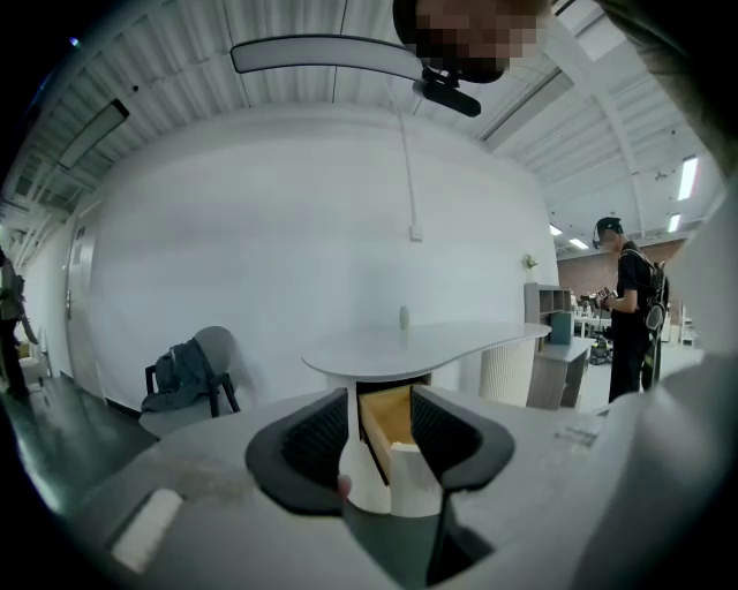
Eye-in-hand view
Q1. Between the spot at 407,257 and the open drawer @ 386,416, what's the distance in m?
A1. 0.856 m

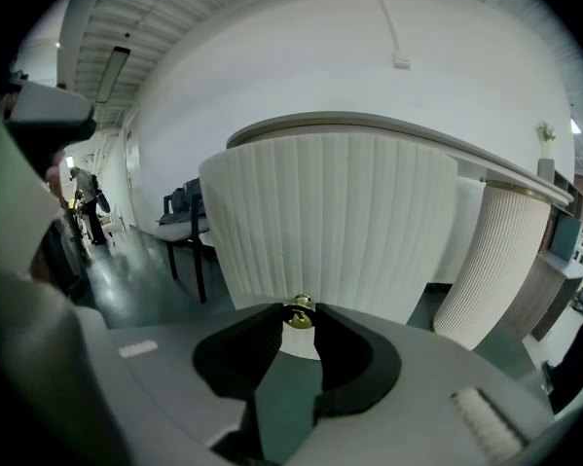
Q2. Between the spot at 396,126 and the spot at 298,116, what's the distance in m?
A2. 0.133 m

